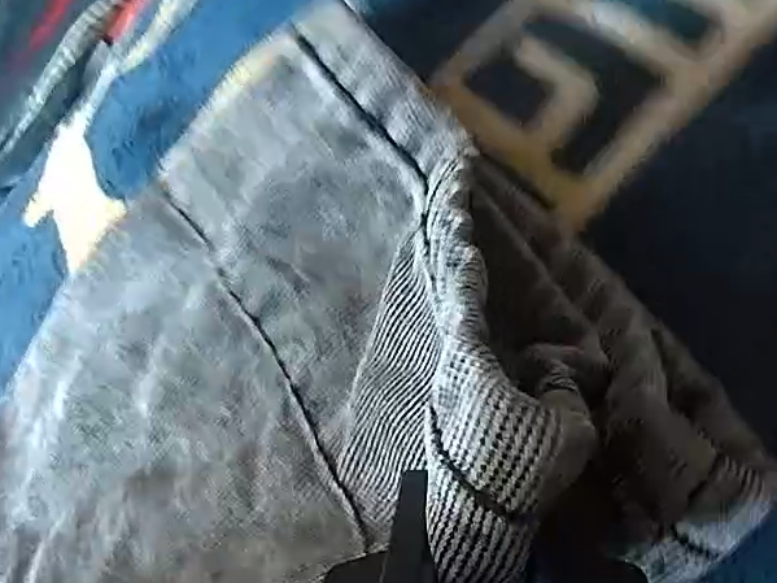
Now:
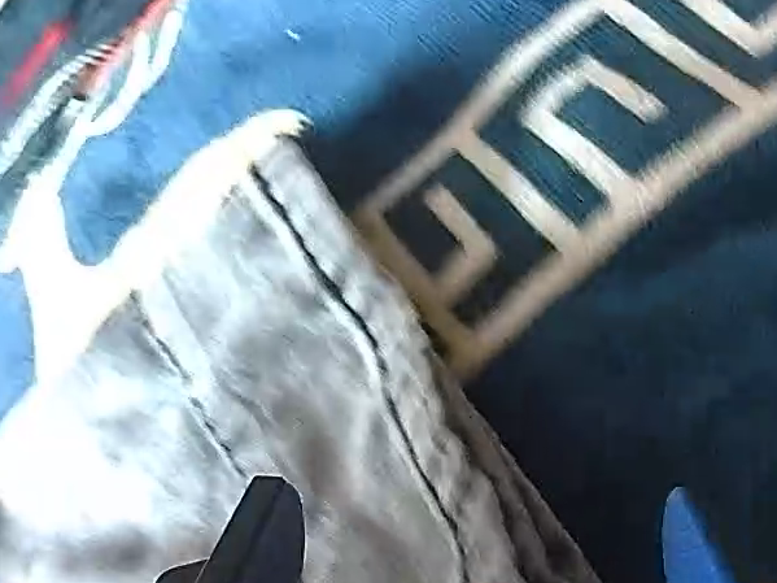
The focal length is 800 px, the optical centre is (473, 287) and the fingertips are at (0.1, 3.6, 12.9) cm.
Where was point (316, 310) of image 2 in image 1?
[355, 149]
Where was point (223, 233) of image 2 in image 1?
[252, 87]
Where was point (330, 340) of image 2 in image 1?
[370, 180]
